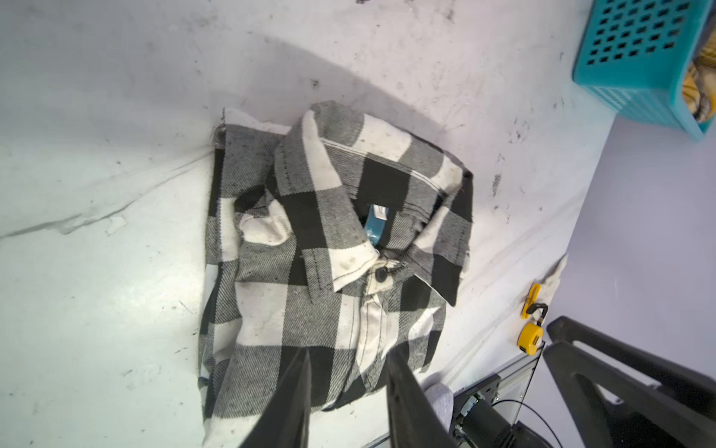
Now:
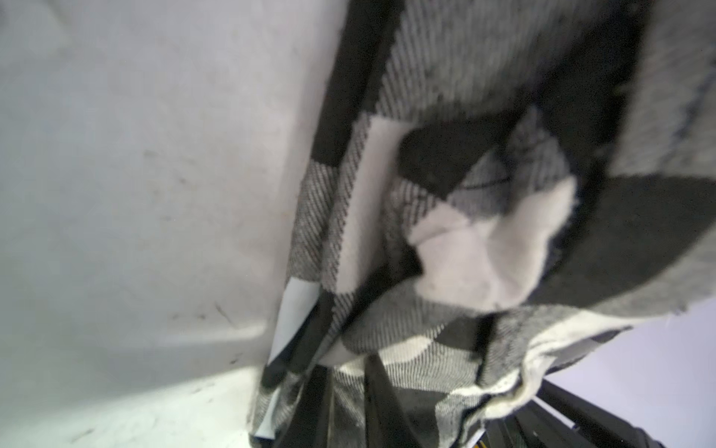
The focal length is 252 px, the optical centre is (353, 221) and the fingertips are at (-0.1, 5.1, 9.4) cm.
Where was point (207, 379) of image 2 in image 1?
[182, 345]
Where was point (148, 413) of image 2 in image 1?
[156, 364]
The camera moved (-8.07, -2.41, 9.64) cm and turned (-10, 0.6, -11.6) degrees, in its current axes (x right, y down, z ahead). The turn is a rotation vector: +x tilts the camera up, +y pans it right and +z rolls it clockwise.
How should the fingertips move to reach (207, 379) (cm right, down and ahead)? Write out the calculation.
Match in image 1: (182, 345)
Lens distortion: small
Without the rotation = (182, 345) rotated by (10, -0.6, 11.6) degrees = (172, 261)
Disparity in y = 261 - 379 = -118 px
Pixels from centre = 261 - 221 = 40 px
Depth = (focal length × move down - pixels from centre × move ahead) / disparity = (252 × (-2.41) - 40 × 9.64) / (-118) = (-607.32 - 385.6) / (-118) = -992.92 / (-118) = 8.4 cm
Right of the camera ≈ -4.9 cm
Down from the camera ≈ 5.0 cm
Offset = (right, down, depth) - fingertips = (-4.9, 5.0, 8.4) - (-0.1, 5.1, 9.4) = (-4.8, -0.1, -1.0) cm
If I closed now, would that point be between the fingertips? maybe
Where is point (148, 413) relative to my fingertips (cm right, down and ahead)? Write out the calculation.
Match in image 1: (156, 364)
Lens distortion: small
Without the rotation = (156, 364) rotated by (10, -0.6, 11.6) degrees = (146, 273)
Disparity in y = 273 - 413 = -140 px
Pixels from centre = 273 - 221 = 52 px
Depth = (focal length × move down - pixels from centre × move ahead) / disparity = (252 × (-2.41) - 52 × 9.64) / (-140) = (-607.32 - 501.28) / (-140) = -1108.6 / (-140) = 7.9 cm
Right of the camera ≈ -6.5 cm
Down from the camera ≈ 5.7 cm
Offset = (right, down, depth) - fingertips = (-6.5, 5.7, 7.9) - (-0.1, 5.1, 9.4) = (-6.4, 0.6, -1.5) cm
If I closed now, would that point be between the fingertips? no
